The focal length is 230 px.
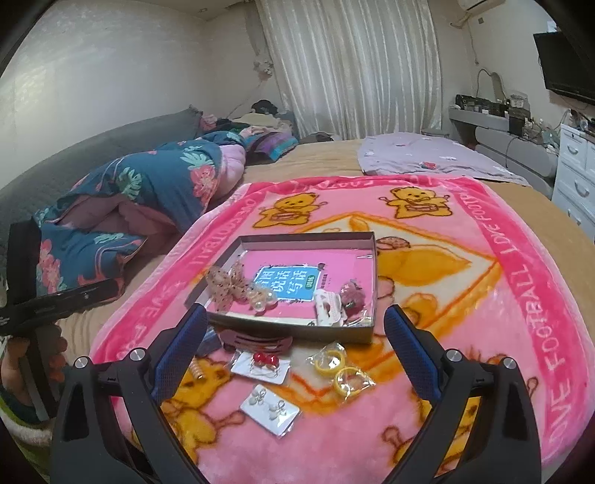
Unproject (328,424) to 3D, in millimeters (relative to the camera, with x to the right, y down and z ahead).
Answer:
(36, 192, 187)

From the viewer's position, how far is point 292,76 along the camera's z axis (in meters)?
2.22

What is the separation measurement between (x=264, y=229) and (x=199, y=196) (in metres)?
0.26

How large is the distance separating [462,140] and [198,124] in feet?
10.09

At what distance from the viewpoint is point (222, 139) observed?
110.4cm

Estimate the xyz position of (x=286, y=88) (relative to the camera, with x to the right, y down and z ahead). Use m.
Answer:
(-0.110, -1.924, 2.338)

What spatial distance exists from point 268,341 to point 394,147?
4.239 ft

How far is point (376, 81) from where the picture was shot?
203.6cm

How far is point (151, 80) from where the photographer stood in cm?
138.6

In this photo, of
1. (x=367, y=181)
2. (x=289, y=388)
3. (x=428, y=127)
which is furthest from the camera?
(x=428, y=127)

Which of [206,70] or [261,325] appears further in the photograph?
[206,70]

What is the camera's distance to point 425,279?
1.108 ft

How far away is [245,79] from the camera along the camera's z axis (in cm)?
231.5

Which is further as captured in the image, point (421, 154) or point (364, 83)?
point (364, 83)

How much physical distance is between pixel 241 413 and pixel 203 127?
2314mm

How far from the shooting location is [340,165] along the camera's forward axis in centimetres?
102.6

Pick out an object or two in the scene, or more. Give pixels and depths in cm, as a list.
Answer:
- folded floral quilt (141, 194): 52.8 cm
- dotted bow (227, 285): 39.2 cm
- pink bear blanket (464, 335): 23.0 cm
- white earring card (269, 407): 20.4 cm
- bag (340, 366): 23.6 cm
- lilac sheet (439, 152): 97.6 cm

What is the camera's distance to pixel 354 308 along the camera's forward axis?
31.6cm
